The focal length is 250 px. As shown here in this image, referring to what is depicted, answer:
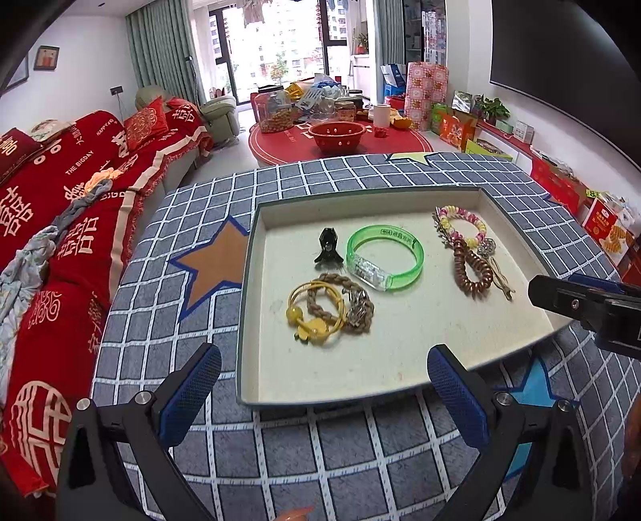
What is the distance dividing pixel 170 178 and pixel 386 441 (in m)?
1.596

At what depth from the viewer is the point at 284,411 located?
0.511 ft

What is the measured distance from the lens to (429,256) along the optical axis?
0.775 feet

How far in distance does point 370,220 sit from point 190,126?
1.969 metres

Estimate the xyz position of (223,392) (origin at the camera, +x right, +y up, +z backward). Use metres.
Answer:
(-0.078, -0.092, -0.165)

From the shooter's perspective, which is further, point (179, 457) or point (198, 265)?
point (198, 265)

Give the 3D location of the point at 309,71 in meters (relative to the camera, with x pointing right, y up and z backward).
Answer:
(-0.248, 3.618, -3.329)

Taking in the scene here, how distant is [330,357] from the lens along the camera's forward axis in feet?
0.587

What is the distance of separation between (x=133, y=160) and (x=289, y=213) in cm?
147.4

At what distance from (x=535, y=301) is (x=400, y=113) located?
108.68 inches

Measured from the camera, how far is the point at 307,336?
18.6cm

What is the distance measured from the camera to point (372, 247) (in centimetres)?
24.9

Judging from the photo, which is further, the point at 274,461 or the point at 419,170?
the point at 419,170

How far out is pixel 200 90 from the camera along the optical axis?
215.6cm

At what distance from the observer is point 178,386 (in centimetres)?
6.9

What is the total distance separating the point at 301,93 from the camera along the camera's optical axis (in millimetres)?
1134

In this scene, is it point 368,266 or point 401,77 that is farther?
point 401,77
